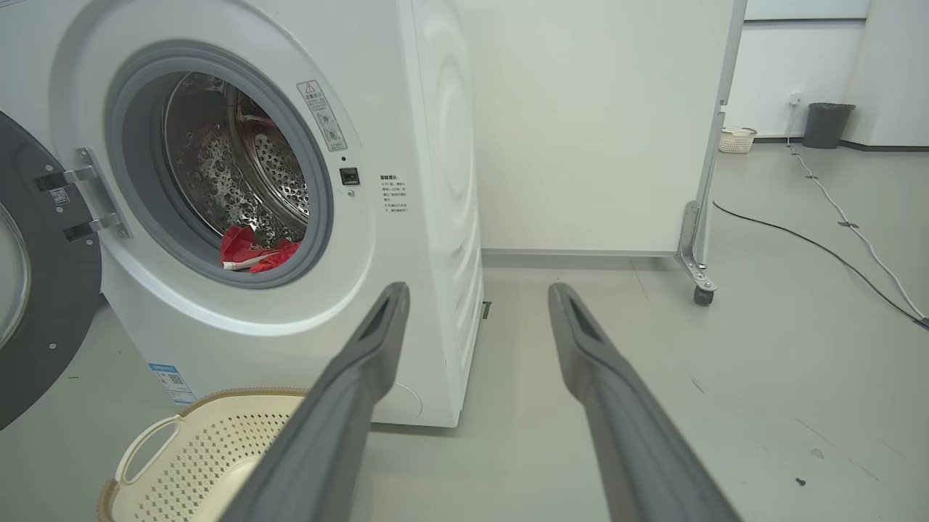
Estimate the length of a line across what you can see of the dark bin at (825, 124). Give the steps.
Physical size ~ 24.7 cm
Opposite edges: (807, 121), (843, 128)
Size in pixels = sqrt((843 - 807)**2 + (128 - 121)**2) = 37 px
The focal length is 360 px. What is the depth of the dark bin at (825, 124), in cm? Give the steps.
Distance = focal length * physical size / size in pixels = 360 * 24.7 / 37 = 240.3 cm
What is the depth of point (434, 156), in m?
0.47
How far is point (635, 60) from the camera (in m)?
0.85
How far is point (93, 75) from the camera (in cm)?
42.7
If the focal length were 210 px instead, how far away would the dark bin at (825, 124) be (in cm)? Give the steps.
Distance = focal length * physical size / size in pixels = 210 * 24.7 / 37 = 140.2 cm
